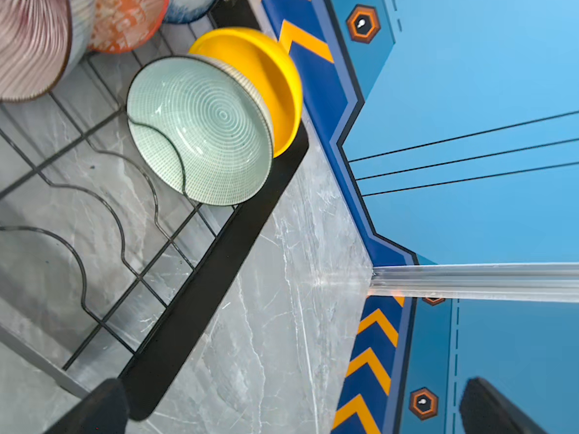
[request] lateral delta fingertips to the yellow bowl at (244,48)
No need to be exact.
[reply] 41 millimeters left, approximately.
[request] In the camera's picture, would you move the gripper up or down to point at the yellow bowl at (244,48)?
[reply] Go up to aim at the yellow bowl at (244,48).
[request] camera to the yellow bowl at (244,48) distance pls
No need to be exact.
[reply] 267 millimeters from the camera.
